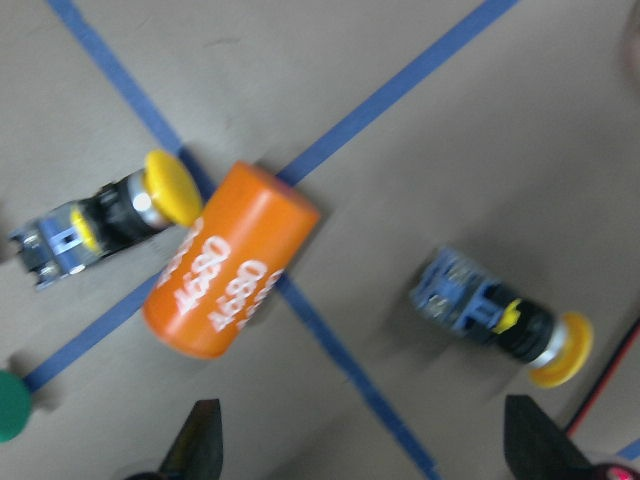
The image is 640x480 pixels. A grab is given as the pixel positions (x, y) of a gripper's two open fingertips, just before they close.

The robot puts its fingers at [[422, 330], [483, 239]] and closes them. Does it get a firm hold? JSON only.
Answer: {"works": true}

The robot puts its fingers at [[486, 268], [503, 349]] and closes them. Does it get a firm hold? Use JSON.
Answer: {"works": false, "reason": "too_narrow"}

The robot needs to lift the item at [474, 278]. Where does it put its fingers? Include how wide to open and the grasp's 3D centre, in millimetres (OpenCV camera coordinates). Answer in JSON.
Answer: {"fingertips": [[464, 349], [522, 266]], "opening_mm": 52, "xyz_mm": [87, 34, 237]}

